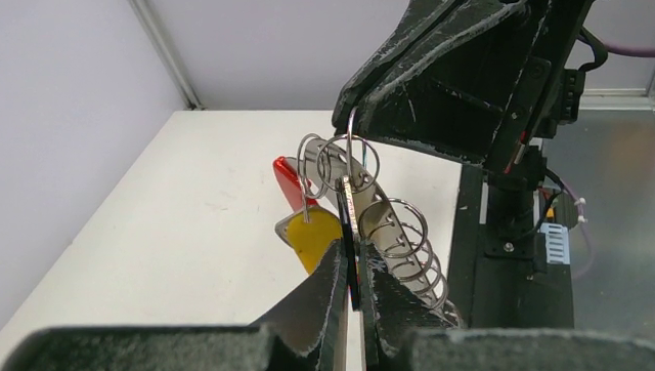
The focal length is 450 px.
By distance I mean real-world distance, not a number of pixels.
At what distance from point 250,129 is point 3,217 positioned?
45.8cm

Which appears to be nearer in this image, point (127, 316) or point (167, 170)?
point (127, 316)

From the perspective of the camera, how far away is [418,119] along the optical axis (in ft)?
0.532

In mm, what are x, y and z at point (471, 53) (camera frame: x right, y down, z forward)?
(56, -52, 171)

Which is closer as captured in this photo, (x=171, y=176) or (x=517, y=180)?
(x=517, y=180)

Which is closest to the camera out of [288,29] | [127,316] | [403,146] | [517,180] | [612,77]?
[403,146]

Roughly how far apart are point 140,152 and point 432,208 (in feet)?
2.172

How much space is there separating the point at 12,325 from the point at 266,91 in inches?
25.49

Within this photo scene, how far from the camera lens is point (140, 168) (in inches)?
38.61

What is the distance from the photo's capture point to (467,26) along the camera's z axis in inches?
5.82

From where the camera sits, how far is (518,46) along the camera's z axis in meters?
0.171

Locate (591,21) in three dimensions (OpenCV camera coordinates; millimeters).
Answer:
(445, -278, 717)

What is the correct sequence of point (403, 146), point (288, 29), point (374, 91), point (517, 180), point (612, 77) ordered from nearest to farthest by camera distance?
1. point (374, 91)
2. point (403, 146)
3. point (517, 180)
4. point (612, 77)
5. point (288, 29)

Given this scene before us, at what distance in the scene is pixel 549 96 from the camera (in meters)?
0.188

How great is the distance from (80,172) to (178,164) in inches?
7.00

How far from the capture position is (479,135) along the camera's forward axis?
0.179 metres

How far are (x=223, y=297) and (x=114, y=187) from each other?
1.364 ft

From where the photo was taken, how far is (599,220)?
626 mm

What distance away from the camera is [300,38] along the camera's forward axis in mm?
914

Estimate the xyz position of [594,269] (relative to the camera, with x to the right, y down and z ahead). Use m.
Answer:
(0.366, 0.114, 0.577)

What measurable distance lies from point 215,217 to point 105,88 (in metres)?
0.359

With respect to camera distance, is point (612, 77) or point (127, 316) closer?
point (127, 316)

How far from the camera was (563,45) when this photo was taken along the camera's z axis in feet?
0.589
